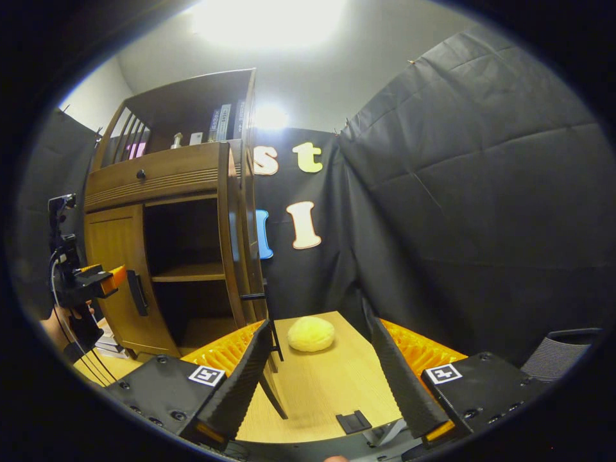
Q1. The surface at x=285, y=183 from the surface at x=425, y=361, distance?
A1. The actual distance between the surface at x=285, y=183 and the surface at x=425, y=361 is close to 1.41 metres.

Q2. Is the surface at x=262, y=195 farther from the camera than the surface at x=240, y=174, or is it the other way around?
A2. Between the surface at x=262, y=195 and the surface at x=240, y=174, the one lying at greater depth is the surface at x=262, y=195.

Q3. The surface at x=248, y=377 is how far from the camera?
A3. The range from the camera to the surface at x=248, y=377 is 0.08 metres.

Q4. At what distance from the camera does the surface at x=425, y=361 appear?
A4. From the lens, the surface at x=425, y=361 is about 0.07 metres away.

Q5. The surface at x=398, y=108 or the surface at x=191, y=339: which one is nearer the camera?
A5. Measured from the camera, the closer of the surface at x=398, y=108 and the surface at x=191, y=339 is the surface at x=191, y=339.

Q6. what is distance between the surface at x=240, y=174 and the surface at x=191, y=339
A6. The real-world distance between the surface at x=240, y=174 and the surface at x=191, y=339 is approximately 0.64 metres.

